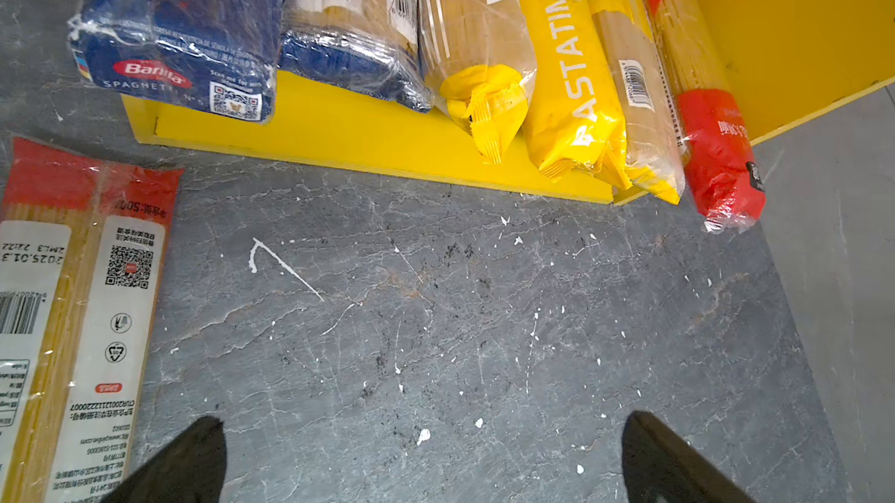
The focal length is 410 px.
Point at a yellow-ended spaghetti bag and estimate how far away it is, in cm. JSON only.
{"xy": [476, 42], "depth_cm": 21.5}
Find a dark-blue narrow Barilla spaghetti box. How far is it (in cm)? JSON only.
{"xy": [177, 20], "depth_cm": 14.9}
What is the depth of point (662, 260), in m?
0.521
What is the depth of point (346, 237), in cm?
34.7
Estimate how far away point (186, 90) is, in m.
0.165
